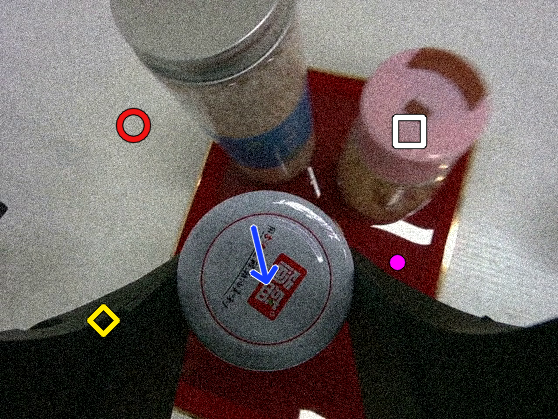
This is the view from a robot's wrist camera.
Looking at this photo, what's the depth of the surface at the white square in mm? Around 127 mm
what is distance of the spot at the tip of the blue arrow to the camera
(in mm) Around 116 mm
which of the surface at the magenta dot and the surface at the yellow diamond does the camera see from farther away The surface at the magenta dot
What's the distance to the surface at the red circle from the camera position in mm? Around 272 mm
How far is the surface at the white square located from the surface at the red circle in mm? Around 224 mm
